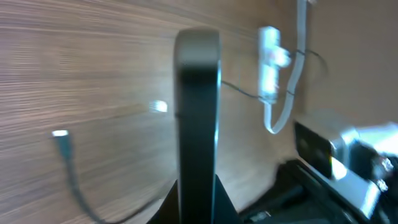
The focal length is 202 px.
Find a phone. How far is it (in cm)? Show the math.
Position in the image: (198, 118)
Edges: (177, 126), (218, 126)
Size in the image = 218 − 177 = 41 px
Actual size ≈ 1.0 cm
Depth = focal length × actual size / size in the image = 202 × 1.0 / 41 = 4.9 cm
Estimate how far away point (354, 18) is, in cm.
71.6
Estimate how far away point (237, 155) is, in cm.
51.7
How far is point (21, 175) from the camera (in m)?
0.213
